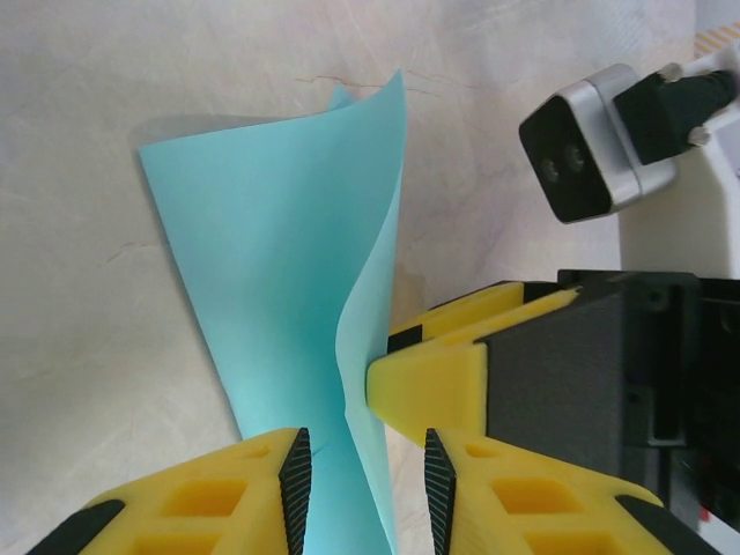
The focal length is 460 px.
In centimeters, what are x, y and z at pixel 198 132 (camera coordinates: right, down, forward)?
(-4.3, -3.8, 11.6)

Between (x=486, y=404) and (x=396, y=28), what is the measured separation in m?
0.137

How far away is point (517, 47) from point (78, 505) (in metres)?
0.258

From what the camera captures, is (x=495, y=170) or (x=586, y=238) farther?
(x=586, y=238)

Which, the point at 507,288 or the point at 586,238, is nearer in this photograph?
the point at 507,288

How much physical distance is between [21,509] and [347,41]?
154 millimetres

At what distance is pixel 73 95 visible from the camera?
0.097 metres

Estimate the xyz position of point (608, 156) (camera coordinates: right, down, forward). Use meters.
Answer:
(0.072, -0.036, 0.133)

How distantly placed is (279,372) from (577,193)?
112 millimetres

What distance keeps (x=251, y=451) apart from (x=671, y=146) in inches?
5.16

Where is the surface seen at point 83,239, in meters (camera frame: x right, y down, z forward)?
(-0.062, -0.009, 0.099)

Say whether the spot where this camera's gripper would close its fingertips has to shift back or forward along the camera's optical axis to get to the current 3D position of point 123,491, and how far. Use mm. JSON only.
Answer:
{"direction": "back", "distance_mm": 29}

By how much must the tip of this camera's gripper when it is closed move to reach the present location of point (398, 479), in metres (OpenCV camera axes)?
(0.013, 0.044, 0.086)

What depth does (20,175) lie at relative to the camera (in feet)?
0.298

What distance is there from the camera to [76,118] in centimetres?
9.7

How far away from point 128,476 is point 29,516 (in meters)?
0.019

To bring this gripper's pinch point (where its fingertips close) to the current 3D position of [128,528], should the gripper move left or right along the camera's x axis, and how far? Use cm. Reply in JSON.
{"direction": "left", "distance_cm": 3.0}

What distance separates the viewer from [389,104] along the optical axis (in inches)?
6.11

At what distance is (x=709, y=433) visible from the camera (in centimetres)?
11.0

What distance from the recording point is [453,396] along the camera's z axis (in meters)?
0.112

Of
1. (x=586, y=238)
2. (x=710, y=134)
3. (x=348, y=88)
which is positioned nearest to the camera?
(x=710, y=134)

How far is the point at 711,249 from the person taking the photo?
128mm

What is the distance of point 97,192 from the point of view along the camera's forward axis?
0.331 feet

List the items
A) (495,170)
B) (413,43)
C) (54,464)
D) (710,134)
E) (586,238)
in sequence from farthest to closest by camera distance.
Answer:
(586,238), (495,170), (413,43), (710,134), (54,464)

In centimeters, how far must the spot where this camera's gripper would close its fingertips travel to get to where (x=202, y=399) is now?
5.2

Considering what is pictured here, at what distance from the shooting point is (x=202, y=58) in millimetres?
116

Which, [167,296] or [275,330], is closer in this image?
[167,296]
